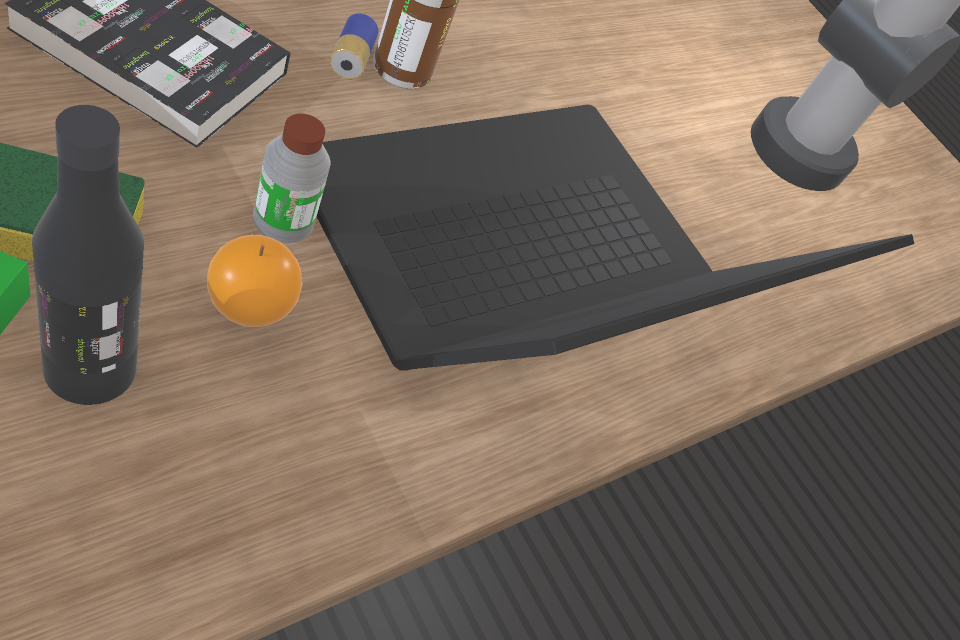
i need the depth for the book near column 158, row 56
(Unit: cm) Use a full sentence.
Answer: The estimated depth of the book near column 158, row 56 from the camera is 80.2 cm.
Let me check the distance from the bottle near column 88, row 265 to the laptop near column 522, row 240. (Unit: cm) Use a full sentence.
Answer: The real-world distance between the bottle near column 88, row 265 and the laptop near column 522, row 240 is approximately 40.4 cm.
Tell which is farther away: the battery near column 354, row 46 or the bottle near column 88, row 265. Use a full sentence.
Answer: Checking the battery near column 354, row 46 against the bottle near column 88, row 265, the farther from the camera turns out to be the battery.
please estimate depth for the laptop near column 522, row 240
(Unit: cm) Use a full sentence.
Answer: The laptop near column 522, row 240 lies at roughly 83.3 cm from the camera.
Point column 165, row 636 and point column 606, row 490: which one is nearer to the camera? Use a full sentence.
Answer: Of point column 165, row 636 and point column 606, row 490, the one in front from the camera's view is point column 165, row 636.
